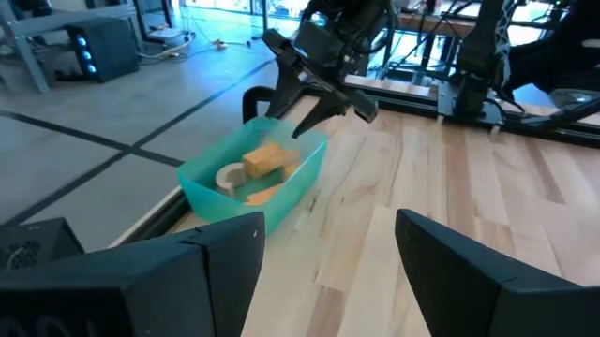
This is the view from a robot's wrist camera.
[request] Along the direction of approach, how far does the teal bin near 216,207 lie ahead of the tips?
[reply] about 212mm
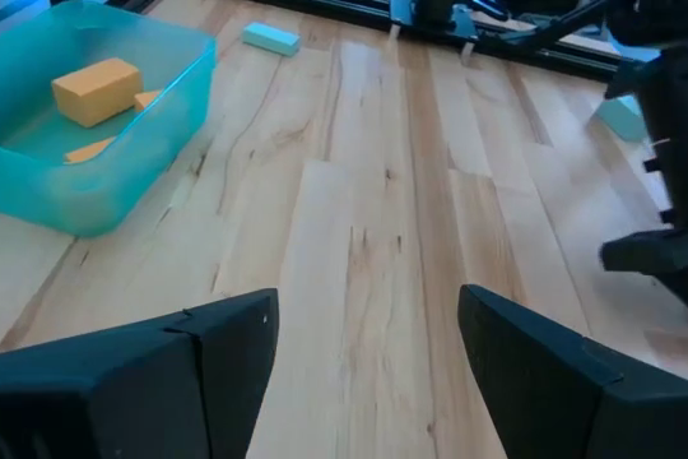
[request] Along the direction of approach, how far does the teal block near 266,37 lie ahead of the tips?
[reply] about 421mm
